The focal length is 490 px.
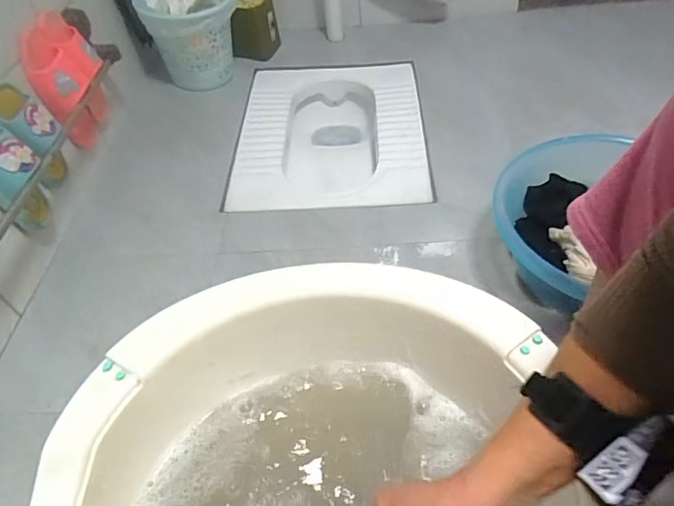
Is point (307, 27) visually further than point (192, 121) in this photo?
Yes

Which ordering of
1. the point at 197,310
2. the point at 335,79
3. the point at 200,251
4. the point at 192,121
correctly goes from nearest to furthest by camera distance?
the point at 197,310
the point at 200,251
the point at 192,121
the point at 335,79

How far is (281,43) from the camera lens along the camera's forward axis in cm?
149.9

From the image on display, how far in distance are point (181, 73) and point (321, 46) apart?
0.463 meters

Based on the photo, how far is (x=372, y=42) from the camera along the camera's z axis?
1.491 metres

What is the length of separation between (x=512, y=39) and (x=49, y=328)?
4.676 ft

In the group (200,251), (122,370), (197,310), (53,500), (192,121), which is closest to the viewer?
(53,500)

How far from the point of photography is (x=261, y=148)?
3.757 feet

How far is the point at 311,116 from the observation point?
1351 millimetres

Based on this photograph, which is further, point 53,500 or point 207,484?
point 207,484

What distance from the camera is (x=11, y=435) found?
27.29 inches

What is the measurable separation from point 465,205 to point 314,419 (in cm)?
54.8

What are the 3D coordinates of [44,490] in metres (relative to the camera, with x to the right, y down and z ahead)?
(-0.263, 0.214, 0.451)

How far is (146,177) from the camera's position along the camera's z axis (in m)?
1.049

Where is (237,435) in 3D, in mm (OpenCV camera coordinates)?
(-111, 206, 555)

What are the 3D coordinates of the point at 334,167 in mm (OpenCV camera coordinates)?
(-4, -201, 1137)

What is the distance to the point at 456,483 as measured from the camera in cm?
34.2

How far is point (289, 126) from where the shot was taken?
128.0cm

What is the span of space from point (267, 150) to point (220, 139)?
0.132 metres

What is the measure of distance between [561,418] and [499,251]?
567mm

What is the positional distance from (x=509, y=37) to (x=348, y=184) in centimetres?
83.2

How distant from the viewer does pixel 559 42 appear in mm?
1449

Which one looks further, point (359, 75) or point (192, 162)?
point (359, 75)
